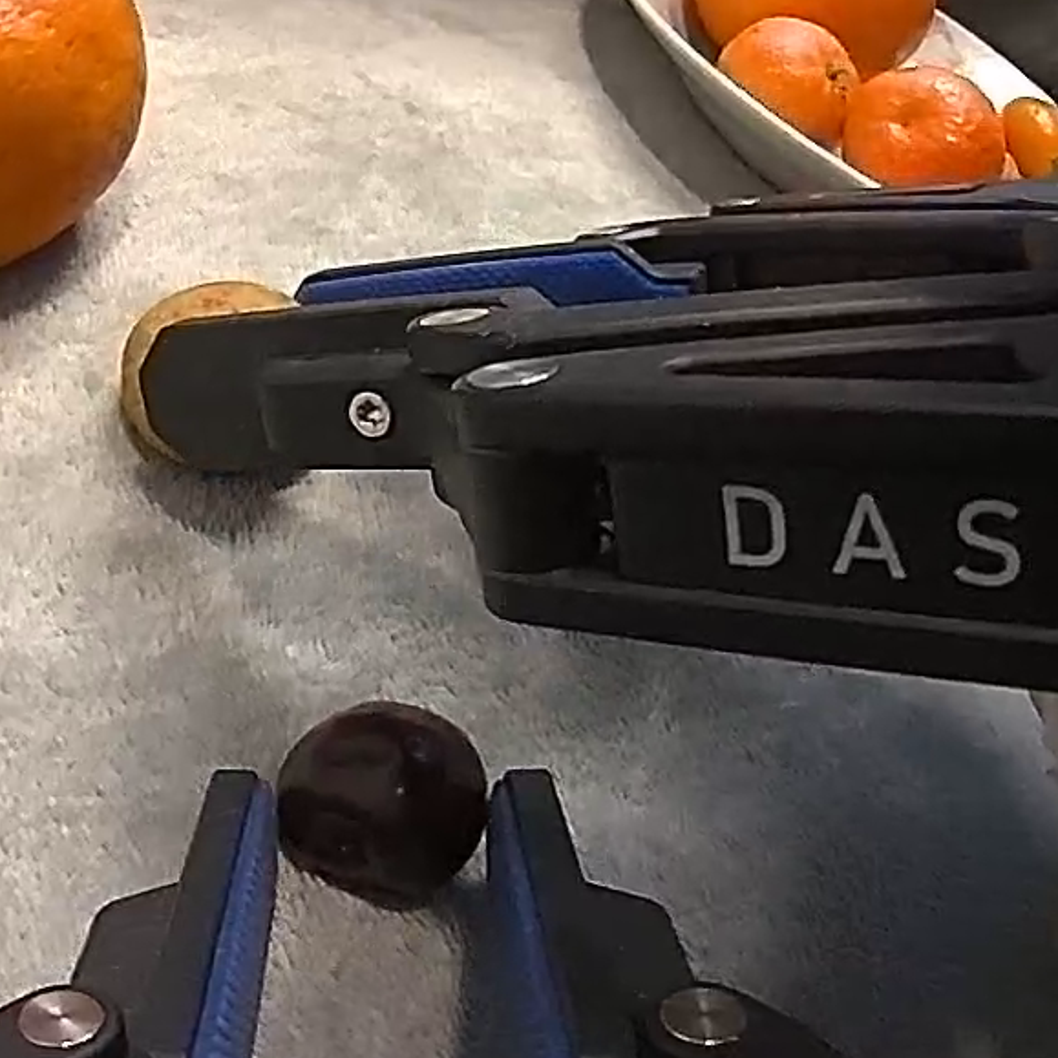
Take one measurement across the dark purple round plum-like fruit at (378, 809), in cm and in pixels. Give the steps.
Real span ≈ 2.2 cm
Edge pixels: (347, 888), (418, 708)
Apparent span = √((418 − 347)² + (888 − 708)²) = 193 px
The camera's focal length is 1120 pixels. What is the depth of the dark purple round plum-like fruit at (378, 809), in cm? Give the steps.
Distance from the camera = focal length × real span / apparent span = 1120 × 2.2 / 193 = 12.8 cm
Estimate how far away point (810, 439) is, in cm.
6.4
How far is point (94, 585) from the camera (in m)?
0.140
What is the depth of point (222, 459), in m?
0.138
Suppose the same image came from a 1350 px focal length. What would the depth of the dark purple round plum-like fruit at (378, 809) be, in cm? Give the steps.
Distance from the camera = focal length × real span / apparent span = 1350 × 2.2 / 193 = 15.4 cm
